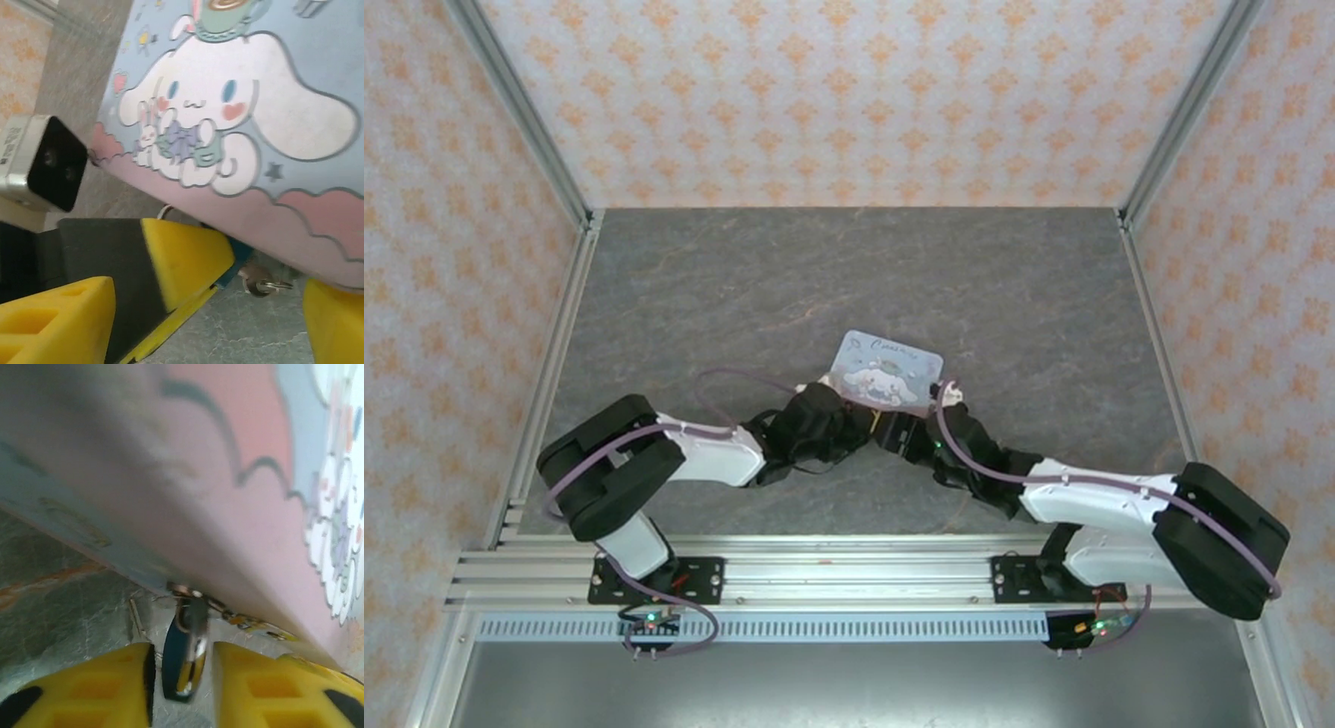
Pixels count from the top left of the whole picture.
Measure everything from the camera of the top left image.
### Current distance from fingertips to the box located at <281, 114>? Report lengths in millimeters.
~59 millimeters

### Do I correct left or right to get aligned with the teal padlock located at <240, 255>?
right

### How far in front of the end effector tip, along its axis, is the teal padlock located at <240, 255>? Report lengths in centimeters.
~3.2 centimeters

